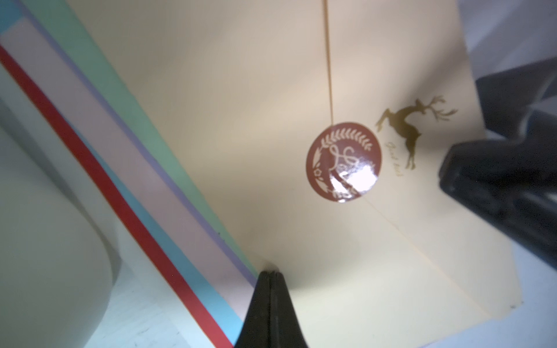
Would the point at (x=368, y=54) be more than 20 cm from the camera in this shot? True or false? false
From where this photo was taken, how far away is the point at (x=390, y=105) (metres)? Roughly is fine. about 0.07 m
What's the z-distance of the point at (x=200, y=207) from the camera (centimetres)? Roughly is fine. about 9 cm
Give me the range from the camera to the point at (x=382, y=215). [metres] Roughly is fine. about 0.09 m
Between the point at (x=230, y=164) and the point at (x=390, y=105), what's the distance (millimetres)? about 66 mm
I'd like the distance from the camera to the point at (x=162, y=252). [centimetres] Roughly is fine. about 9 cm
